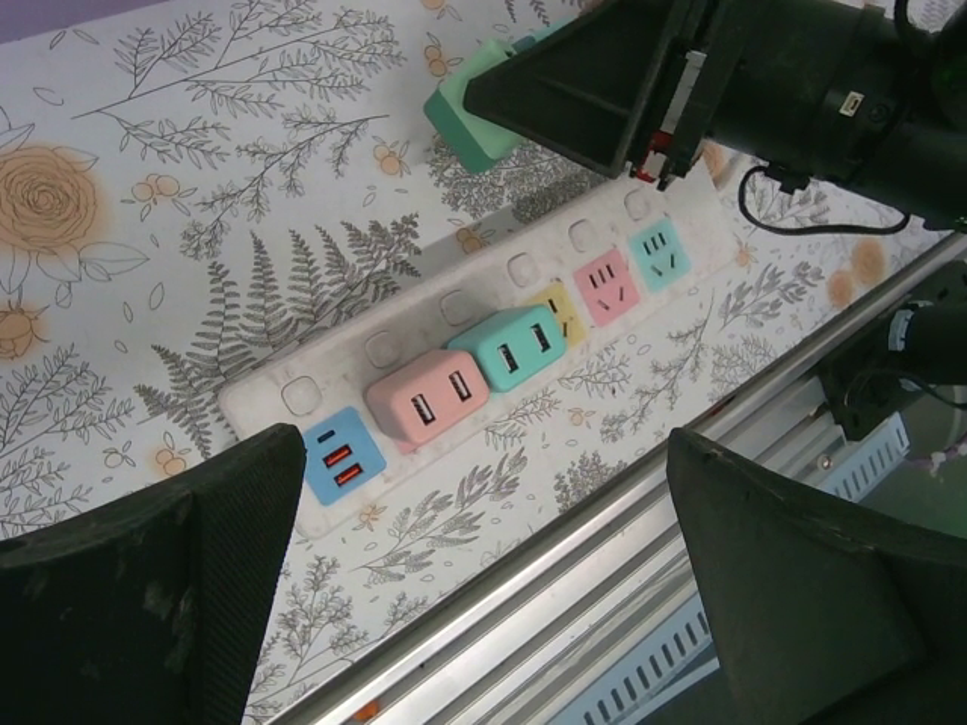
Scanning the gripper left-to-right across the camera view, does it line up with the white power strip before or after crossing where it is now? Before.
If someone blew on the white power strip from the side facing away from the middle of the photo, which way would it drift in the image, left or right? Right.
